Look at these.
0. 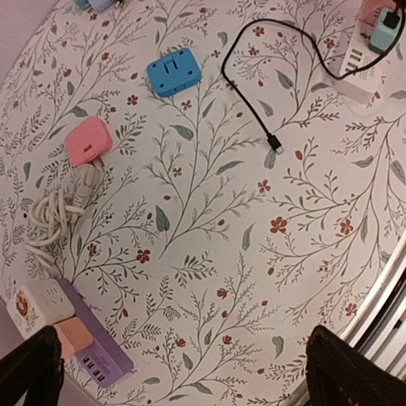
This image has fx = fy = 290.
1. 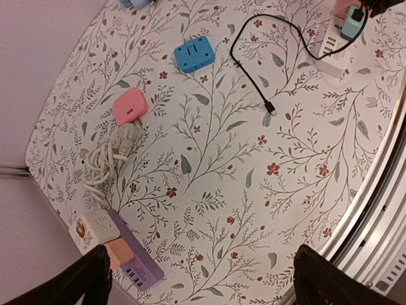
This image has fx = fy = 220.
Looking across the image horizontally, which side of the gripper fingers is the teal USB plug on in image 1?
right

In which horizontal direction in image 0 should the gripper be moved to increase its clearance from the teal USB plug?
left

